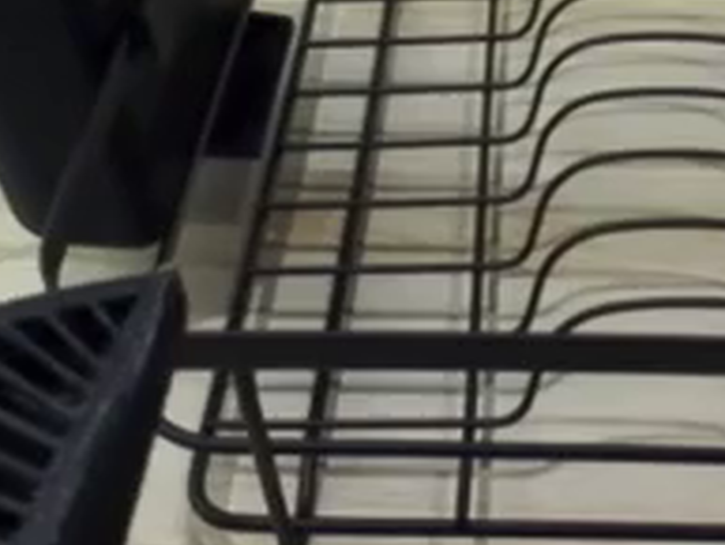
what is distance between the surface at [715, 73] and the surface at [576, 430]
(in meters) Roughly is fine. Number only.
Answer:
0.17
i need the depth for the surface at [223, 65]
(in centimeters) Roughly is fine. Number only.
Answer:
41
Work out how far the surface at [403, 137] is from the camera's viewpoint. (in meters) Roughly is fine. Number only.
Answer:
0.45
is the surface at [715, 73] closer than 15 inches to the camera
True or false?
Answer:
False.
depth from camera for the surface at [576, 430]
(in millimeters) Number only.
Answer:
358
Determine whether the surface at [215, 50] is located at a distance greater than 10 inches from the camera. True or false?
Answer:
True.
